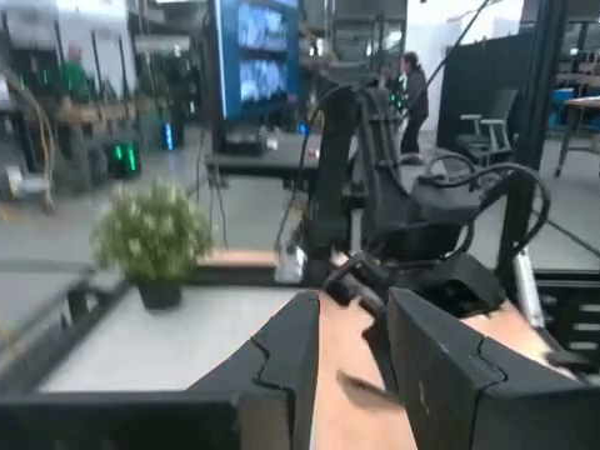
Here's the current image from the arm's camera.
(1) Of the two, the surface at (424,335) and the surface at (10,64), which is closest to the camera?
Solution: The surface at (424,335)
(2) Depth-wise, which is further back, the surface at (428,363) or the surface at (505,109)?
Solution: The surface at (505,109)
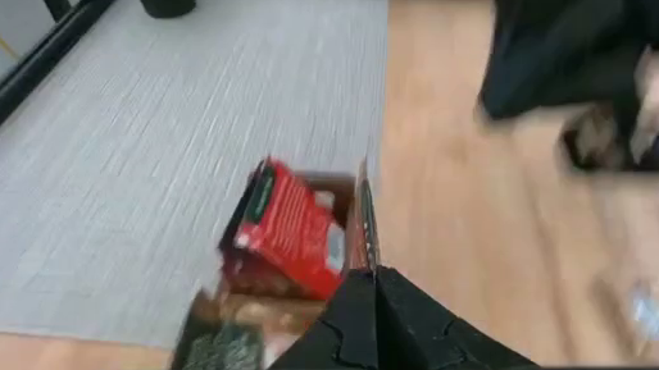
(3) Of the two, the surface at (219,10) and the surface at (330,195), which is closest to the camera?
Solution: The surface at (330,195)
(4) Depth-wise, which is further back, the surface at (371,51) or the surface at (480,188)?
Solution: The surface at (371,51)
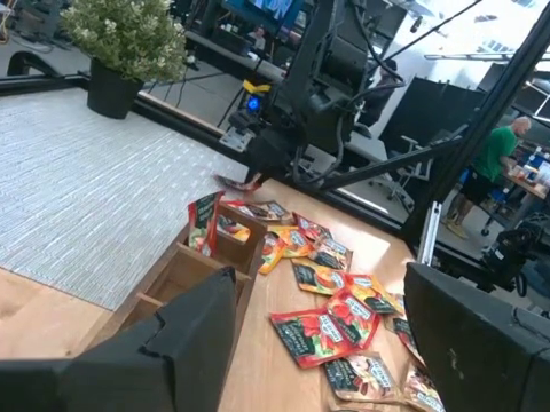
(5) Of the two, the surface at (535,63) and the surface at (22,224), which is closest to the camera?
Solution: The surface at (22,224)
(6) Depth-wise, which is further back, the surface at (69,382) or the surface at (539,96)?
Solution: The surface at (539,96)
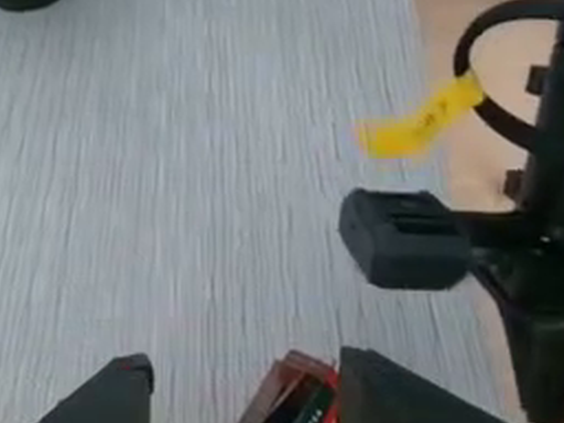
(7) Of the two, the surface at (205,386) and the surface at (452,272), which is closest to the camera?
Solution: The surface at (452,272)
(8) Depth-wise, which is further back, the surface at (300,287) or the surface at (373,1)?
Solution: The surface at (373,1)
